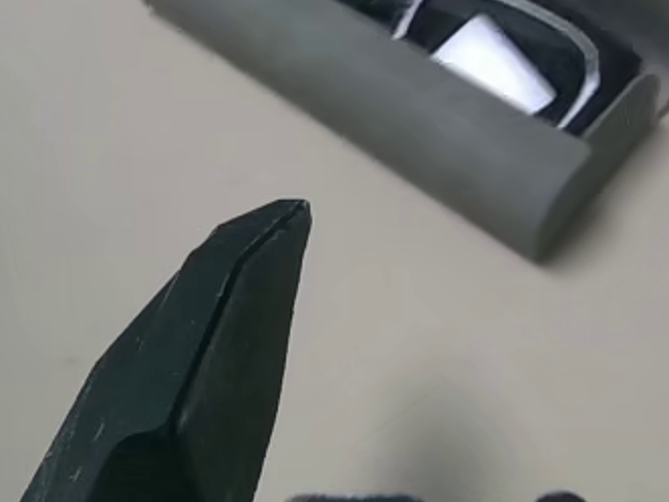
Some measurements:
the depth at pixel (468, 81) (centimeters)? No need to be exact. Answer in JSON. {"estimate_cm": 19}
In the actual world, pixel (329, 367) is how far from pixel (468, 81) (centimeters)? No need to be exact. Answer in JSON. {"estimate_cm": 7}
Guess how far pixel (123, 454) is from the lens. Use centimeters. No need to be exact. Answer in JSON. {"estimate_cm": 8}
Give me the range from the camera to pixel (103, 184). Use centimeters. No need to be exact. Answer in JSON. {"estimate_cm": 21}
Quick one: depth of pixel (329, 367) (centimeters)? No need to be exact. Answer in JSON. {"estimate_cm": 18}
Where along the depth axis is pixel (621, 182), counting from the camera (centimeters)? No need to be exact. Answer in JSON. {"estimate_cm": 20}
How far do you reckon pixel (406, 35) is from pixel (123, 454) (centimeters)? No need to be exact. Answer in JSON. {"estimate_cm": 15}
Guess how far pixel (450, 103) is from the lens. Use centimeters. No need to be exact. Answer in JSON. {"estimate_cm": 18}
